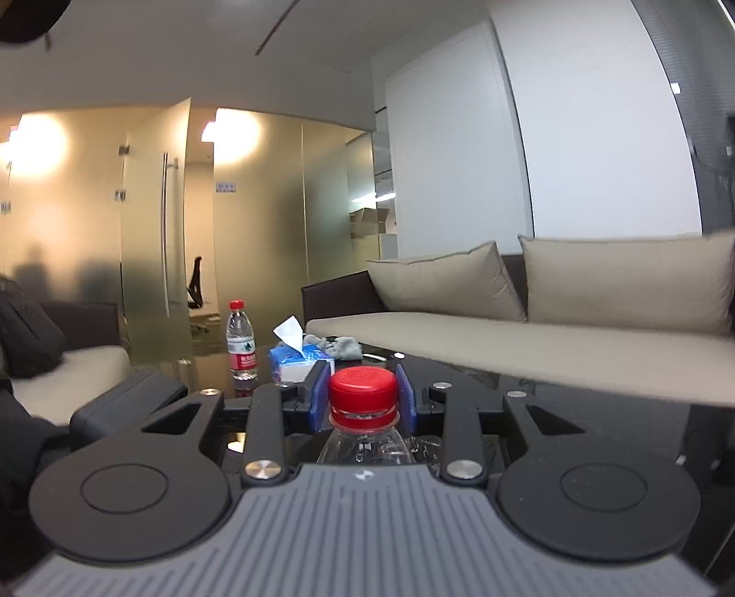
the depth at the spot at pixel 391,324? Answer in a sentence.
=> In camera coordinates, the spot at pixel 391,324 has a depth of 1.64 metres.
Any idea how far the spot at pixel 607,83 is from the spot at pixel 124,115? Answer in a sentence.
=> The distance separating the spot at pixel 607,83 and the spot at pixel 124,115 is roughly 3.88 metres.
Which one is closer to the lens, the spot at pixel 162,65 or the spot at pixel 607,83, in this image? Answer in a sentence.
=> Out of the spot at pixel 162,65 and the spot at pixel 607,83, closest to the camera is the spot at pixel 607,83.
